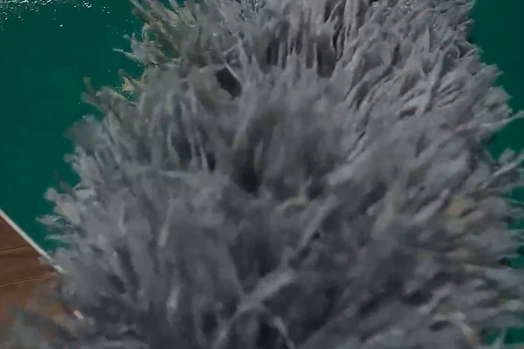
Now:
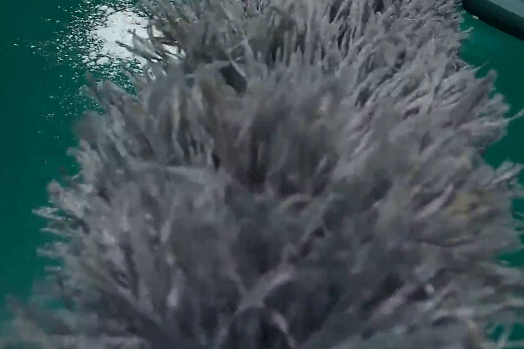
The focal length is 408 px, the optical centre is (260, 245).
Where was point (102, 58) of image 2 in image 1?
out of view
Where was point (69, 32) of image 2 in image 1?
out of view
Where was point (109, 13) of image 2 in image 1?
out of view
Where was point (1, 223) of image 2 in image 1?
out of view
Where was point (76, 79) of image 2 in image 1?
out of view
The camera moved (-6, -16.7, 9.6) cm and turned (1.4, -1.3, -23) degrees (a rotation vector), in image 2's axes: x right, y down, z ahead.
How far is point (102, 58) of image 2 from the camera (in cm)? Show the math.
Same point in image 1: out of view, so can't triangulate
Depth ~ 18.0 cm
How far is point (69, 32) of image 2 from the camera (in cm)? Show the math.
Same point in image 1: out of view, so can't triangulate
Depth ~ 18.8 cm
